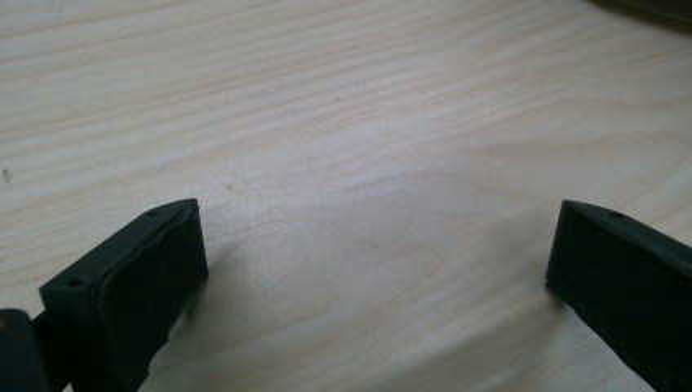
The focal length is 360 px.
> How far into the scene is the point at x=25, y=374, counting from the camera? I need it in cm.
4.5 cm.
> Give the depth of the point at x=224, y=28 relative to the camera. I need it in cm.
13.9 cm.
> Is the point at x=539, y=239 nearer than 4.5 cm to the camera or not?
No.
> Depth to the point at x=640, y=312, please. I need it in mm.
64 mm.
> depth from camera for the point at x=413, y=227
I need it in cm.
10.2 cm.
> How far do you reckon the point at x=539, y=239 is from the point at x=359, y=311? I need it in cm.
5.5 cm.
